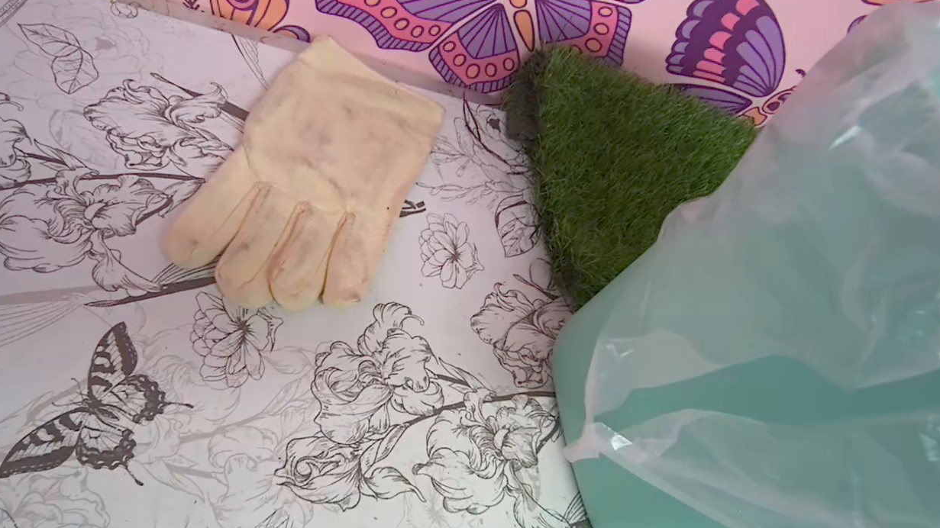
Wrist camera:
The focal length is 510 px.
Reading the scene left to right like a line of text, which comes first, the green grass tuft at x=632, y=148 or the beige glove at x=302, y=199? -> the beige glove
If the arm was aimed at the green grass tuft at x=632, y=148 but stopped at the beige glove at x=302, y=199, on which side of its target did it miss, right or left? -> left
